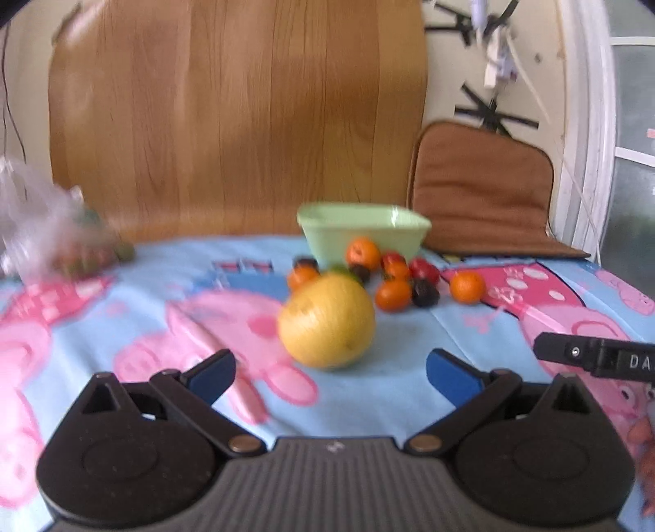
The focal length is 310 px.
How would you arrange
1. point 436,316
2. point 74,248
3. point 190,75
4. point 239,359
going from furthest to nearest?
point 190,75, point 74,248, point 436,316, point 239,359

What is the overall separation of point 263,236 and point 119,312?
30.1 cm

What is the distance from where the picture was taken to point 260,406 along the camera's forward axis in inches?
6.71

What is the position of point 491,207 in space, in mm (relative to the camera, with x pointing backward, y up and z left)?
(-554, 151, -321)

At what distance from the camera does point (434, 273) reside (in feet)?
1.03

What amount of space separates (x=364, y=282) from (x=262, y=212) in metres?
0.29

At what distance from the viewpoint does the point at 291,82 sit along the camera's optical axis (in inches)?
16.43

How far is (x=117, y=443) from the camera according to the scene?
4.8cm

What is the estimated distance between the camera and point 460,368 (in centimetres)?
11.0

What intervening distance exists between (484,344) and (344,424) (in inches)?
5.54

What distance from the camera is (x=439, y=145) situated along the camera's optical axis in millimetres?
497

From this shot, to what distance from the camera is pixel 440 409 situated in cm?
17.1

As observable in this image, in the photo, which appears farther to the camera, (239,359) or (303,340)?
(239,359)

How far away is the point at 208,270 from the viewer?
355mm

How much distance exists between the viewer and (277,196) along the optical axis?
521 mm

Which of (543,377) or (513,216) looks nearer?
(543,377)

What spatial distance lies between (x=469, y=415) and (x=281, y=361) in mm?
161

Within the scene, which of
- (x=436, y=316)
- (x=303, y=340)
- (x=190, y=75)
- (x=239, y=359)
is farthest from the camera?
(x=190, y=75)

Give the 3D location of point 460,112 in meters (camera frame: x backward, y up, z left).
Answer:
(-0.487, 0.325, -0.241)

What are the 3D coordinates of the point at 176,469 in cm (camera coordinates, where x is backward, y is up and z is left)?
(-4.6, -3.7, 3.2)

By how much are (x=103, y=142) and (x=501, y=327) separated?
0.69 m

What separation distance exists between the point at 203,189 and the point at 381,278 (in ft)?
1.18

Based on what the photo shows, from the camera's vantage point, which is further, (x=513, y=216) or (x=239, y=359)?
(x=513, y=216)
